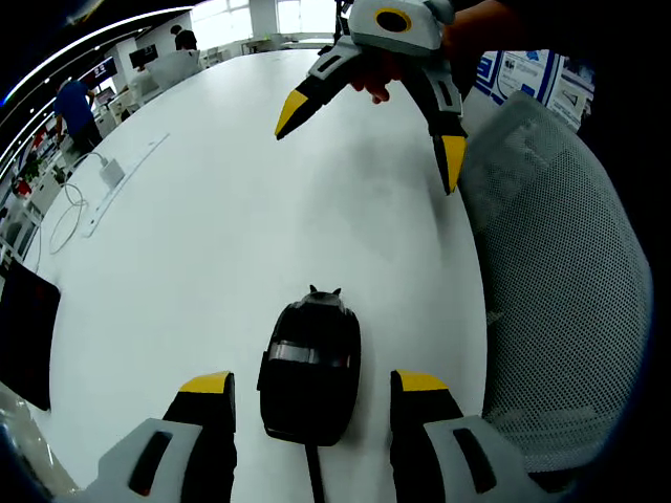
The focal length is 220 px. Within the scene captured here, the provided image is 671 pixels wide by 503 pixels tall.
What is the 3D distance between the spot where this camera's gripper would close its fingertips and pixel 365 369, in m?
0.058

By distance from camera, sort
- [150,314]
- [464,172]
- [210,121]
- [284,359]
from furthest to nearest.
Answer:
[210,121] → [464,172] → [150,314] → [284,359]

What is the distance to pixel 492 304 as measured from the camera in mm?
204

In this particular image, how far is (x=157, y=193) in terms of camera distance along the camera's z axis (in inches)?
10.14

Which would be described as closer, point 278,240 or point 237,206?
point 278,240

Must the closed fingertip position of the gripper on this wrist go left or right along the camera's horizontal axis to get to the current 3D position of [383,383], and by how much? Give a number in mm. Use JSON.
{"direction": "right", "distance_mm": 43}

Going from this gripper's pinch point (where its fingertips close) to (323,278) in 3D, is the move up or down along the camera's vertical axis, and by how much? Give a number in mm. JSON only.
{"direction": "up", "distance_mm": 47}

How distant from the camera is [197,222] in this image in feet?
0.745

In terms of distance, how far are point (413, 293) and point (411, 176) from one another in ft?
0.557

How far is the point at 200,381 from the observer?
83 mm

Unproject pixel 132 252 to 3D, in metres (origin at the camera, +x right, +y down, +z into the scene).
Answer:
(-0.246, -0.018, 0.208)

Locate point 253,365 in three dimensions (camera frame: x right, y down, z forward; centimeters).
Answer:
(-5.7, 8.0, 16.0)

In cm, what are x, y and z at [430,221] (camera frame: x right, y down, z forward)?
(12.1, -5.1, 23.2)

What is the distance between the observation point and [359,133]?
12.60 inches

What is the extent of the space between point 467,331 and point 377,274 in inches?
4.13

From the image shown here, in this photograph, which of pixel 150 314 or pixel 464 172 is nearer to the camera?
pixel 150 314

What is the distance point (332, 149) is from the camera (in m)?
0.293

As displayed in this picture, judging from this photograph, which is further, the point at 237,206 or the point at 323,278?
the point at 237,206

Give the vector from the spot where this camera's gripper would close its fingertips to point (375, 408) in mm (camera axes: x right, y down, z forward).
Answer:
(36, 52, 30)

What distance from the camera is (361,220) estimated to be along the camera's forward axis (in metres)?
0.229

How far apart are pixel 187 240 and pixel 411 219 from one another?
0.252 meters

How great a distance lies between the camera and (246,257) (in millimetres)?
206

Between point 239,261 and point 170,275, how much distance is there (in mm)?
83

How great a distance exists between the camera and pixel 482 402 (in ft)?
0.455

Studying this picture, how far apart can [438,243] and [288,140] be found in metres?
0.260

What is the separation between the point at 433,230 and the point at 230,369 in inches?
9.63

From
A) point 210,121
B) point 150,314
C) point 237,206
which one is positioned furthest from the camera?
point 210,121
